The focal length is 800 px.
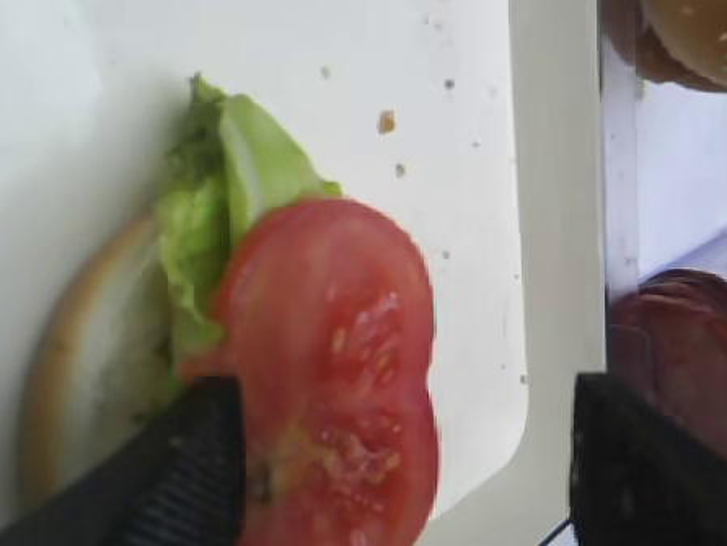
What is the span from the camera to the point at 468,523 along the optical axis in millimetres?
235

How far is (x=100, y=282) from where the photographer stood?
0.460 ft

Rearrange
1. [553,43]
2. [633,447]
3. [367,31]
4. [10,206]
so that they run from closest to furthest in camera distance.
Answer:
[633,447] → [10,206] → [367,31] → [553,43]

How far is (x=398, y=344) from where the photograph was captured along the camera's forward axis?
0.544 ft

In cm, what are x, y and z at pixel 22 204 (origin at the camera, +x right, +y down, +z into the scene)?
(-5.8, -1.2, 13.9)

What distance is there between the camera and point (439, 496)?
0.235 m

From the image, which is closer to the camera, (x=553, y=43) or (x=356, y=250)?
(x=356, y=250)

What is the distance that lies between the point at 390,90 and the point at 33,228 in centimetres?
9.3

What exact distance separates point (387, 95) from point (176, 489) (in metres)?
0.129

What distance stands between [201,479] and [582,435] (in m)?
0.051

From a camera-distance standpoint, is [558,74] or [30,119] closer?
[30,119]

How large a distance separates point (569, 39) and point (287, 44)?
9.0 cm

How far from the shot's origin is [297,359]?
0.146 meters

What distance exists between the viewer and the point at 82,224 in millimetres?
146

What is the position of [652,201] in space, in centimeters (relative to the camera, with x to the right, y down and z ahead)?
(11.4, -2.8, 30.8)

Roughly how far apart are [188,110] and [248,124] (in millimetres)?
17

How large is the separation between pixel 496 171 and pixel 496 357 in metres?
0.057

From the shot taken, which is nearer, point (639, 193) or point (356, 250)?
point (356, 250)

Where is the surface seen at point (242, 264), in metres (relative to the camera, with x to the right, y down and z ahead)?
(-0.020, -0.001, 0.135)

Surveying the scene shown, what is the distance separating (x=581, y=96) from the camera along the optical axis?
224mm

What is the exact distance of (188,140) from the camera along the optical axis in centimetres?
14.2

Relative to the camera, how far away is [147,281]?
0.140 metres

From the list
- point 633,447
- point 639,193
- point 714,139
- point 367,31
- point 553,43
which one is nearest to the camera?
point 633,447
